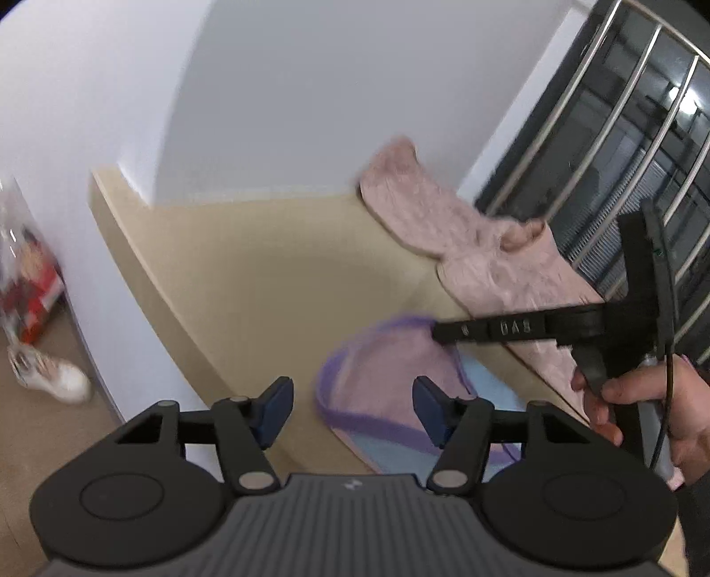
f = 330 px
Is point (246, 179) less than 0.6 metres out from the lens? (yes/no)
Yes.

How distant is point (246, 179) from point (305, 61) (m)?
0.132 metres.

If you stretched a string from point (175, 214) straight to point (112, 231), how long would it be (m)?
0.058 metres.

Estimate how far from the lens point (112, 231) is. (Unit: m)
0.212 metres.

depth from camera for point (177, 246)
(Unit: m)
0.222 metres.

Guess how far point (305, 61) is from the lens. (Unit: m)
0.245 metres.

Is it more than 0.1 metres from the camera to point (425, 367)? (yes/no)
Yes.

